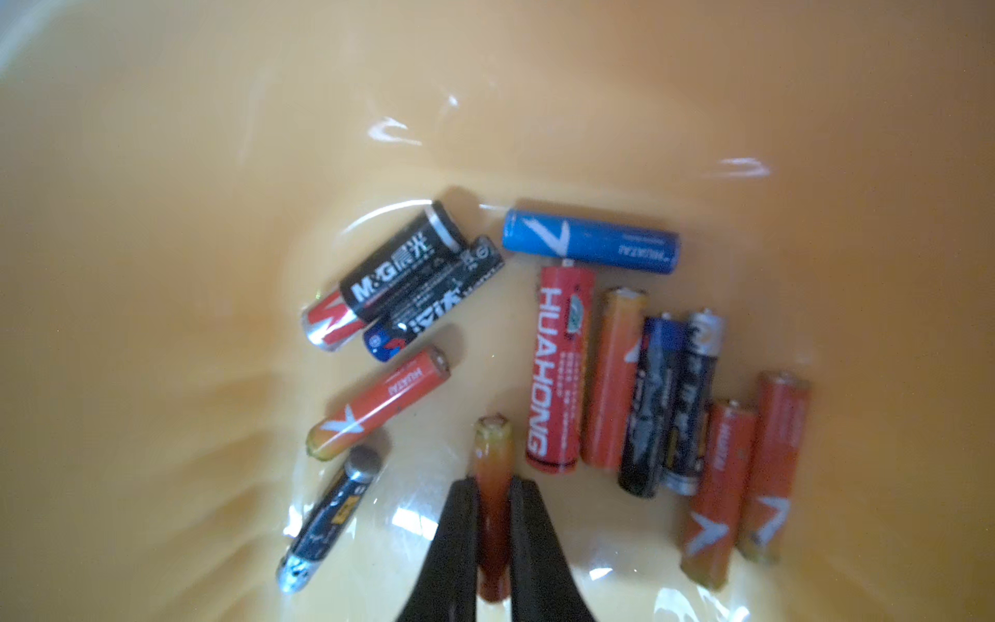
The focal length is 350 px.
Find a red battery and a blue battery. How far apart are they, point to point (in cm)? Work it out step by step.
Red battery: at (609, 405), depth ≈ 8.9 cm
Blue battery: at (537, 234), depth ≈ 8.5 cm
Difference in the image plane ≈ 4.4 cm
Depth difference = 8.9 - 8.5 = 0.4 cm
Straight-line distance = sqrt(difference in the image plane^2 + depth difference^2) = sqrt(4.4^2 + 0.4^2) = 4.4 cm
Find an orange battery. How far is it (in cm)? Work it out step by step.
Location: (343, 428)
Edges: (308, 453), (445, 358)
Size in the image = sqrt((445 - 308)^2 + (453 - 358)^2) = 167 px
Actual size ≈ 4.7 cm
Distance from the camera = focal length * actual size / size in the image = 350 * 4.7 / 167 = 9.9 cm
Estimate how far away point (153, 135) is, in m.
0.061
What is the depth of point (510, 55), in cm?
8.3
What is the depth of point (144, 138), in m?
0.060
